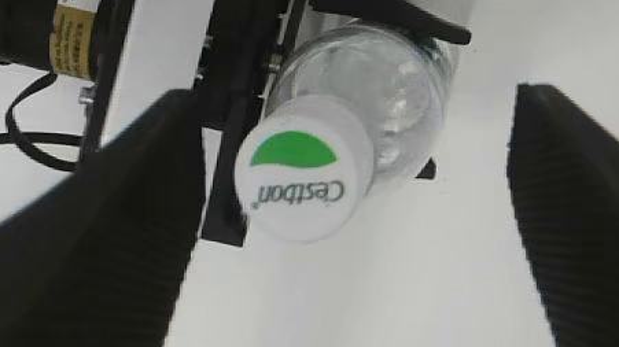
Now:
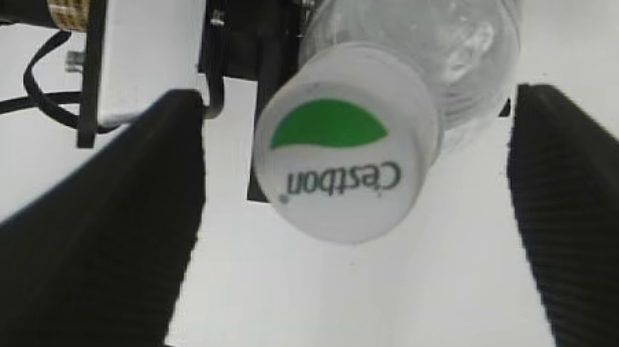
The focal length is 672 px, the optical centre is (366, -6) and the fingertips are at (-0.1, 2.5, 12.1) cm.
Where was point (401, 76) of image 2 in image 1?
[350, 120]
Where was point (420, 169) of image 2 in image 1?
[358, 190]
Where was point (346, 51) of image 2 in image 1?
[308, 100]
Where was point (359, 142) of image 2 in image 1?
[315, 164]
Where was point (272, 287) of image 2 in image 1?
out of view
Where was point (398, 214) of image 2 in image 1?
[339, 222]
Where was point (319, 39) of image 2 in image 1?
[283, 95]
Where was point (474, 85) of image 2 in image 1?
[404, 143]
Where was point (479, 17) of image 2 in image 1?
[414, 90]
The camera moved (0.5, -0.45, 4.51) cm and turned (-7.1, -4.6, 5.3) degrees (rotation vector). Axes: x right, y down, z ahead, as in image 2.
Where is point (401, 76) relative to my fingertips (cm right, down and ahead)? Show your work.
In image 1: (350, 120)
Lens distortion: small
Corrected for the turn = (350, 120) rotated by (7.1, 4.6, -5.3) degrees = (412, 34)
Parallax in y = 34 - 76 = -42 px
Pixels from centre = 34 - (-6) = 40 px
Depth = (focal length · move down - pixels from centre · move ahead) / parallax = (672 · (-0.45) - 40 · 4.51) / (-42) = (-302.4 - 180.4) / (-42) = -482.8 / (-42) = 11.5 cm
Right of the camera = (x - centre x) · depth / focal length = (401 - 366) · 11.5 / 672 = 0.6 cm
Down from the camera = (y - centre y) · depth / focal length = (76 - (-6)) · 11.5 / 672 = 1.4 cm
From the fingertips = (right, down, depth) - fingertips = (0.6, 1.4, 11.5) - (-0.1, 2.5, 12.1) = (0.7, -1.1, -0.6) cm
Would the fingertips close on that exact spot? maybe
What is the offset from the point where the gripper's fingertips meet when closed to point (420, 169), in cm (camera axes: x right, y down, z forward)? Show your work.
In image 1: (358, 190)
Lens distortion: small
Corrected for the turn = (358, 190) rotated by (7.1, 4.6, -5.3) degrees = (425, 100)
Parallax in y = 100 - 169 = -69 px
Pixels from centre = 100 - (-6) = 106 px
Depth = (focal length · move down - pixels from centre · move ahead) / parallax = (672 · (-0.45) - 106 · 4.51) / (-69) = (-302.4 - 478.06) / (-69) = -780.46 / (-69) = 11.3 cm
Right of the camera = (x - centre x) · depth / focal length = (420 - 366) · 11.3 / 672 = 0.9 cm
Down from the camera = (y - centre y) · depth / focal length = (169 - (-6)) · 11.3 / 672 = 2.9 cm
From the fingertips = (right, down, depth) - fingertips = (0.9, 2.9, 11.3) - (-0.1, 2.5, 12.1) = (1.0, 0.4, -0.8) cm
Would the fingertips close on that exact spot? yes
